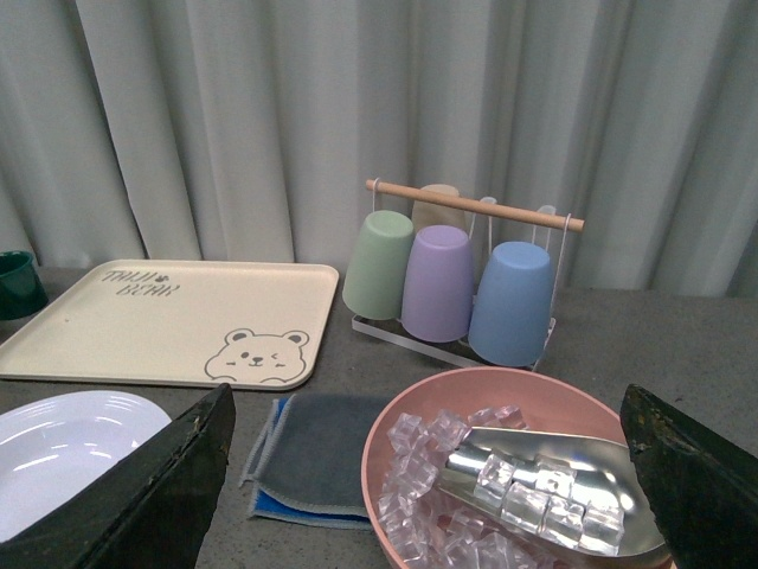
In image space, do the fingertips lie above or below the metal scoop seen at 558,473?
Above.
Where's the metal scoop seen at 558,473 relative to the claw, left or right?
Right.
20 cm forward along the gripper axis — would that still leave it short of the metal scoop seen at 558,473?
No.
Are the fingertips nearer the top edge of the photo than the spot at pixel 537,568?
Yes.
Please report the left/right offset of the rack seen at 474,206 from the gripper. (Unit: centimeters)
Right: 9.5 cm.
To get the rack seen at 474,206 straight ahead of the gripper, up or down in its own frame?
Down.
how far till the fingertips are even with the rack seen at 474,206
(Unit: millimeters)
Approx. 424 mm.
